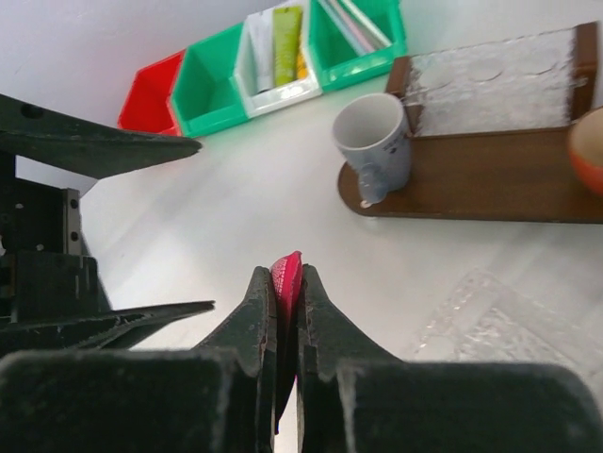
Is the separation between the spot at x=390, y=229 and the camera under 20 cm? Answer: No.
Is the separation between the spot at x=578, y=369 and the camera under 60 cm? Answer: Yes.
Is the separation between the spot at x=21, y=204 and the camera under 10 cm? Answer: No.
